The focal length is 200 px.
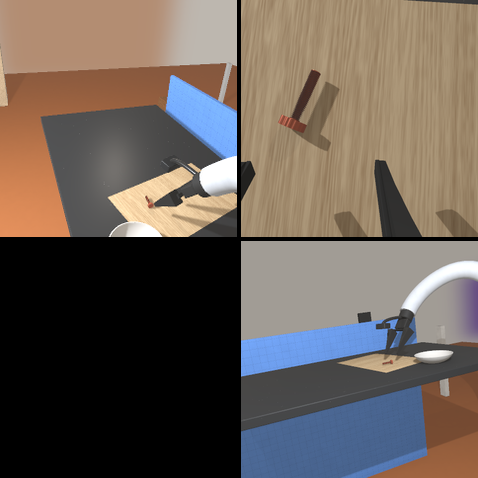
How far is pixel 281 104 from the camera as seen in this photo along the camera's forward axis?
155mm

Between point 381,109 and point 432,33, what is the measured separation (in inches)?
2.93

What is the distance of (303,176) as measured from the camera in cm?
14.8

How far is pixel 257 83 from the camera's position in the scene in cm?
15.7

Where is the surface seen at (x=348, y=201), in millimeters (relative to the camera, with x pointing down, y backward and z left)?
(60, -146, 8)

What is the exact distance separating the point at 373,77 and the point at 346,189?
0.285ft

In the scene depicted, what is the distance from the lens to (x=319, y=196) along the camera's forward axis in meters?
0.147

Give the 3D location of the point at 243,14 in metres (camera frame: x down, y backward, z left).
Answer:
(-0.087, -0.165, 0.097)

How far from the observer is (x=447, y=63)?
0.529ft

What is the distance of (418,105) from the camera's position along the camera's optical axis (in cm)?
15.7

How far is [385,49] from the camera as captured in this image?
16.2 centimetres

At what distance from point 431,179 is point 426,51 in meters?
0.099

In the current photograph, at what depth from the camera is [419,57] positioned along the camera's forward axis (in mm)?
162

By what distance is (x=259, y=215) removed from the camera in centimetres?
14.4

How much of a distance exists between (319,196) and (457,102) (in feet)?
0.411

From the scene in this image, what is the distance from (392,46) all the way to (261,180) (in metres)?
0.144

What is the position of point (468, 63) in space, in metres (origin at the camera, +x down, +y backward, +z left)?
(-0.043, -0.162, -0.085)
